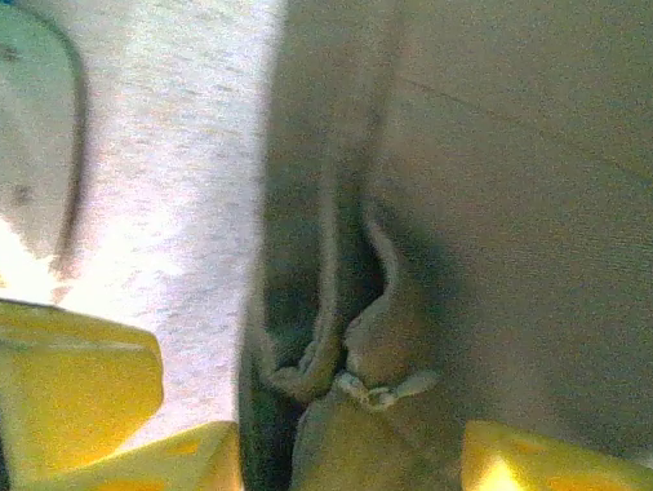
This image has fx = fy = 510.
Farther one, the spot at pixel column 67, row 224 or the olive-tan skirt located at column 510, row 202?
The spot at pixel column 67, row 224.
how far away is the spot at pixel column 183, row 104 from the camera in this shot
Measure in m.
0.227 meters.
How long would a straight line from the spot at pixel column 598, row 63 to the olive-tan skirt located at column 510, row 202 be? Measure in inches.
1.4 inches.
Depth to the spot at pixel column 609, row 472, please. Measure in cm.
6.8 centimeters.
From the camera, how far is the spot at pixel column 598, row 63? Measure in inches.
4.3 inches.
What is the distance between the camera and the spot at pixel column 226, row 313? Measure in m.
0.219 meters.
